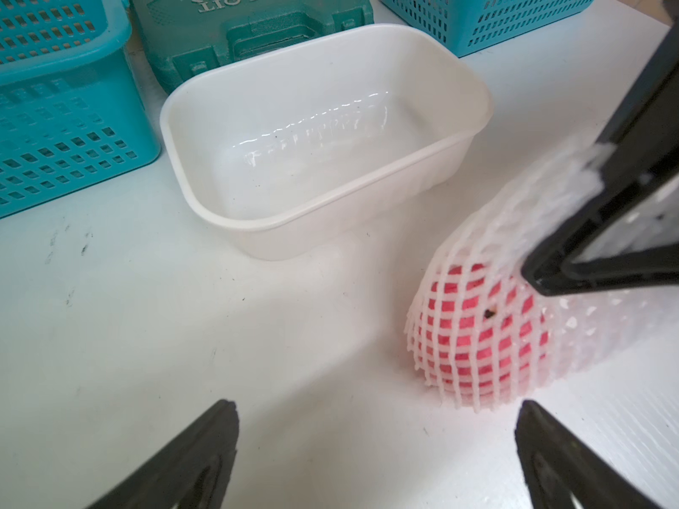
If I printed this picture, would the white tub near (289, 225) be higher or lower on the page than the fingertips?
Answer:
higher
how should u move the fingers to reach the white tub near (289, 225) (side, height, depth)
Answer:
left: 6 centimetres, up: 2 centimetres, forward: 11 centimetres
